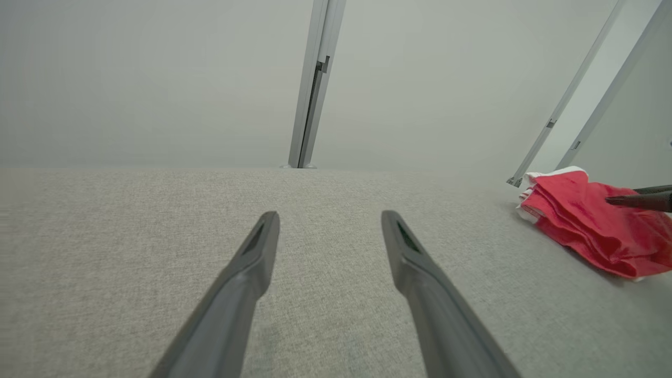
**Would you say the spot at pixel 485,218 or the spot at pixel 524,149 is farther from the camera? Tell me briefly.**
The spot at pixel 524,149 is further away.

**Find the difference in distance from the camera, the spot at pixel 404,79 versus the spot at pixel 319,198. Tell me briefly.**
Roughly 40.2 centimeters.

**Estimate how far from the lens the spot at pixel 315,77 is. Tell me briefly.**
60.7 centimeters or so.

